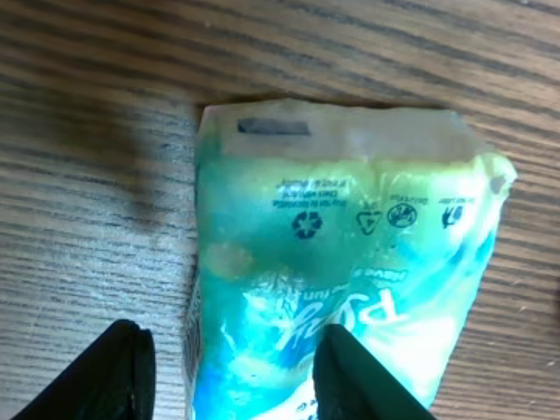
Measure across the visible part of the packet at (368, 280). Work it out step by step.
Real size ≈ 5.4 cm
Opposite edges: (198, 270), (477, 287)
Size in pixels = sqrt((477 - 198)^2 + (287 - 270)^2) = 280 px
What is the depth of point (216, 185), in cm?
8.4
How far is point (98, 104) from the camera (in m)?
0.096
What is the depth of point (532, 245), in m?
0.120
